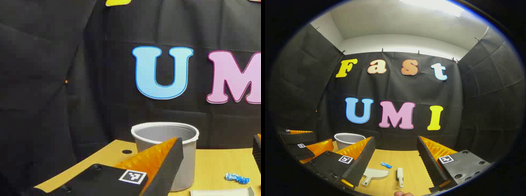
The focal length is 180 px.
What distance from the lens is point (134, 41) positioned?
0.822 meters

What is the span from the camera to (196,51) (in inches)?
27.50

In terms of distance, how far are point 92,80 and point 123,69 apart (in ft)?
0.713

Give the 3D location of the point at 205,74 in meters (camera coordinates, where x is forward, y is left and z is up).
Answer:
(0.698, -0.329, 0.117)

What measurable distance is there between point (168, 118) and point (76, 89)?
0.514m

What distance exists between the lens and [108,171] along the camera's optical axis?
0.096 m

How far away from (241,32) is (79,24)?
2.766 feet

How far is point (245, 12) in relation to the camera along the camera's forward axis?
56.6cm

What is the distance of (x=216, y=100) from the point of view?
69.9 cm

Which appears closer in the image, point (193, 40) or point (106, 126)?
point (193, 40)

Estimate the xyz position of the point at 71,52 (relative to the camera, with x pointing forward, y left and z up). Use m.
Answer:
(0.879, 0.340, 0.241)

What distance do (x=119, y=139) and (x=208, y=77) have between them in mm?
602

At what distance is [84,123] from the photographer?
38.52 inches

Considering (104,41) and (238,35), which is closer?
(238,35)

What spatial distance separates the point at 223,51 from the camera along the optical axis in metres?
0.646

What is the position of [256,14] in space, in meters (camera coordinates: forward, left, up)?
(0.542, -0.551, 0.435)

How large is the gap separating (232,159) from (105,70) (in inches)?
30.72

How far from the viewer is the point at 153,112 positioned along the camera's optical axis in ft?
2.747

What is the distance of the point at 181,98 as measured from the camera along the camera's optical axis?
76.6cm

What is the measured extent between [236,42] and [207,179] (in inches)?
26.25
